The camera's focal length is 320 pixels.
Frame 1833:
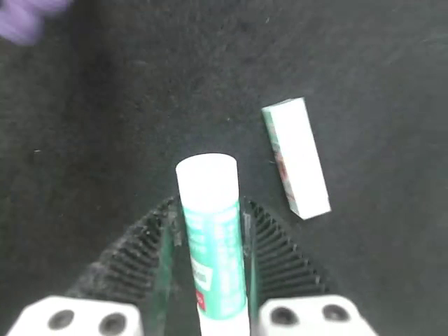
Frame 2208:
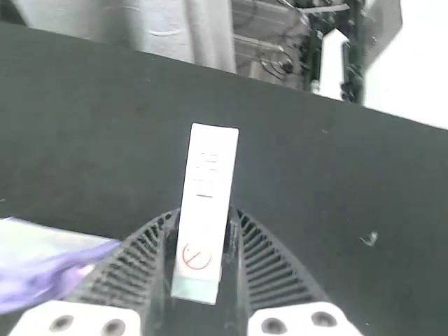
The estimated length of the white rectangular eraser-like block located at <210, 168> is 6.6 centimeters.
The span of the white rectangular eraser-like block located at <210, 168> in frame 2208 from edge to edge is 1.7 centimeters.
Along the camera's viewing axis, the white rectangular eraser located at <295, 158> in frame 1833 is 18.1 centimeters out.
